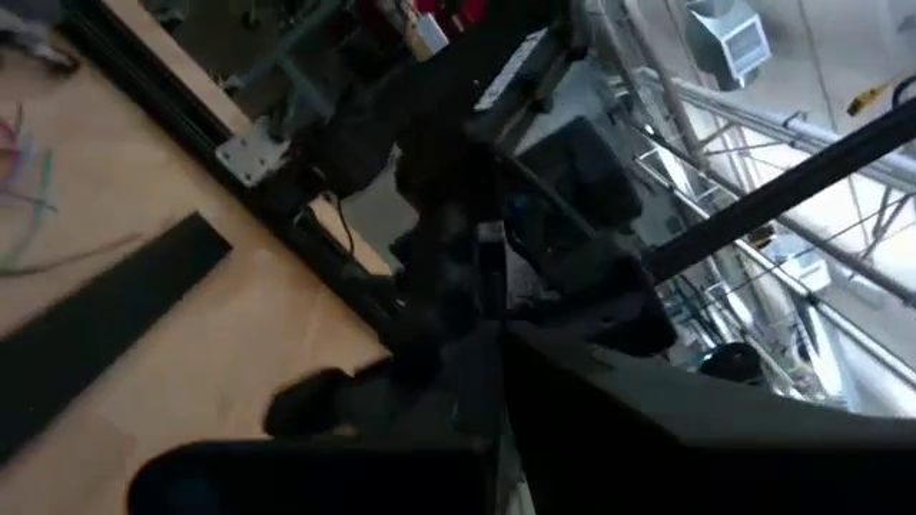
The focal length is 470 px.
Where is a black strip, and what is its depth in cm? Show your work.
Pixel: (62, 349)
Edges: (63, 299), (117, 356)
Size in pixels = √((117 − 63)² + (356 − 299)²) = 79 px
True size ≈ 4.7 cm
Depth = focal length × true size / size in pixels = 470 × 4.7 / 79 = 28.0 cm
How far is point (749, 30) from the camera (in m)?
3.301
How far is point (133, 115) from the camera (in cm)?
44.5
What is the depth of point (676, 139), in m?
4.788
